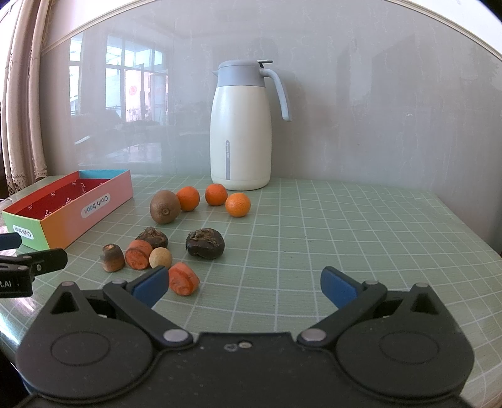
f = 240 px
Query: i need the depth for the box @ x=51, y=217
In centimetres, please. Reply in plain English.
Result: In camera coordinates, the box @ x=51, y=217 has a depth of 23.9 cm.
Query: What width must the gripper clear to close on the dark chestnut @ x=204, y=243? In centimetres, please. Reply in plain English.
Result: From the image, the width of the dark chestnut @ x=204, y=243 is estimated at 4.5 cm.
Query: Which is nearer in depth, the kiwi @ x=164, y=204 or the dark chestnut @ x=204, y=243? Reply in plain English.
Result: Of the kiwi @ x=164, y=204 and the dark chestnut @ x=204, y=243, the camera is closer to the dark chestnut.
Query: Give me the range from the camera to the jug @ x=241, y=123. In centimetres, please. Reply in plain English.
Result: From the viewpoint of this photo, the jug @ x=241, y=123 is 42.6 cm away.
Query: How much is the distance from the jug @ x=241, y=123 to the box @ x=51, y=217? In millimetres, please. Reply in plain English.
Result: The segment joining the jug @ x=241, y=123 and the box @ x=51, y=217 has a length of 364 mm.
